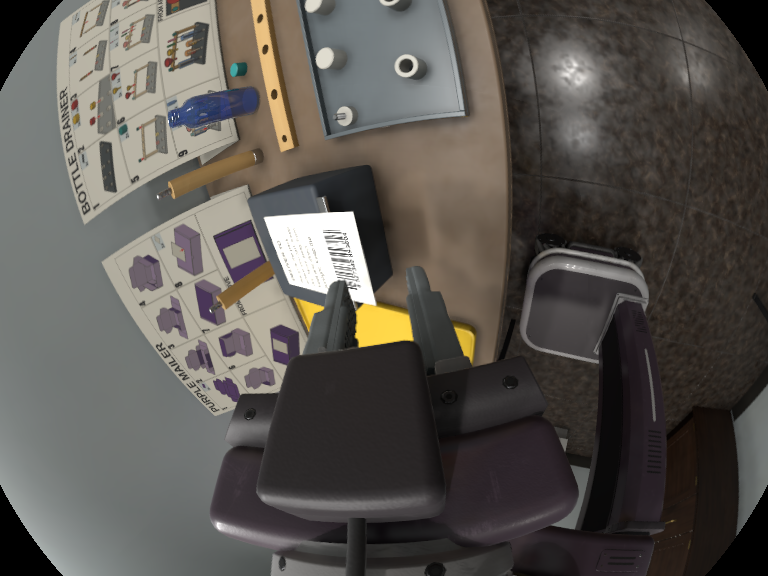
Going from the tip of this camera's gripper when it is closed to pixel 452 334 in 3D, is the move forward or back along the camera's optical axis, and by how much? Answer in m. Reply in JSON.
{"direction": "back", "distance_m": 0.062}

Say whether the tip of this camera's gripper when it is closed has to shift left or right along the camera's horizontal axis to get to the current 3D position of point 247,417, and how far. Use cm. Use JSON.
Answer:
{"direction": "left", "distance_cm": 4.0}

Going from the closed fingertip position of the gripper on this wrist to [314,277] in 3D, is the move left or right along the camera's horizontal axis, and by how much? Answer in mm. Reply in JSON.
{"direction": "left", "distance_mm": 60}

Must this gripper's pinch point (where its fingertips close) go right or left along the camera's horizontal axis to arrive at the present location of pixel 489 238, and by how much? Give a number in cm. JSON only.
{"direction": "right", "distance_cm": 8.9}

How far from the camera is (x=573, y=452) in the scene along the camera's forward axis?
1370 mm

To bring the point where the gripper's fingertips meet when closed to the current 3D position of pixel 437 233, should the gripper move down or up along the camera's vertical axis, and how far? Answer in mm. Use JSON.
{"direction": "up", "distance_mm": 51}

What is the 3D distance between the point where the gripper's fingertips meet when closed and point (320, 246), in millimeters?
72

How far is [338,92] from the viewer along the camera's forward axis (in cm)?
18.1

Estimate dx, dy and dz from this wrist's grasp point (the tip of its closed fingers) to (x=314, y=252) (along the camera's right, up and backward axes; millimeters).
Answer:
(-55, 32, -50)

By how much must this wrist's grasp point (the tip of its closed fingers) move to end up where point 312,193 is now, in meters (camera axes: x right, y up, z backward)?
(-0.049, 0.071, -0.015)

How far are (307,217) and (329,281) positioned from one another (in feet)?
0.191

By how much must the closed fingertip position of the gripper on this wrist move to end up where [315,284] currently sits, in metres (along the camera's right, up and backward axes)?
(-0.061, 0.006, -0.076)

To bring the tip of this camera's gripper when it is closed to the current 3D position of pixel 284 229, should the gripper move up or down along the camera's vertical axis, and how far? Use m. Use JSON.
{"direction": "up", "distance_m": 0.055}

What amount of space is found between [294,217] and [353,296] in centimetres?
8.1

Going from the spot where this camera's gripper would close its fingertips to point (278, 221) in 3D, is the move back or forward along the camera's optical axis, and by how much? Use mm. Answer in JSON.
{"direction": "forward", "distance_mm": 56}

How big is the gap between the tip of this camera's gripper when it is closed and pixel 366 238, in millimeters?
87

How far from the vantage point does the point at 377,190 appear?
231 mm

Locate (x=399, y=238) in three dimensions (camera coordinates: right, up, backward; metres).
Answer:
(0.015, 0.048, -0.250)

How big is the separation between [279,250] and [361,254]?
0.347 feet

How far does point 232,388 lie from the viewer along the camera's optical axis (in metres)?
0.467
